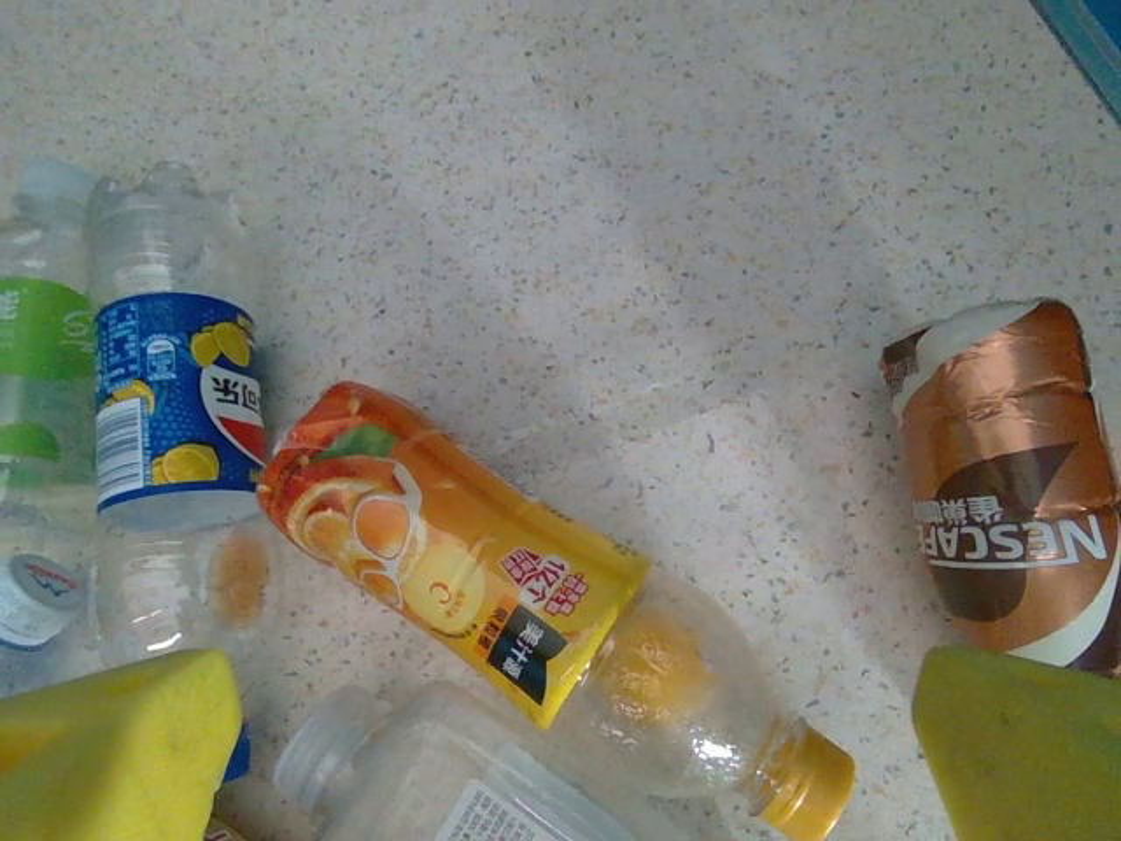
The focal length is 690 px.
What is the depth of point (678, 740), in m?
0.191
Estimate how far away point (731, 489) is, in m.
0.259
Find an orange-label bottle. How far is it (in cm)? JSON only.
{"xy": [372, 489], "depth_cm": 21.6}
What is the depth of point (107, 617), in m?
0.220
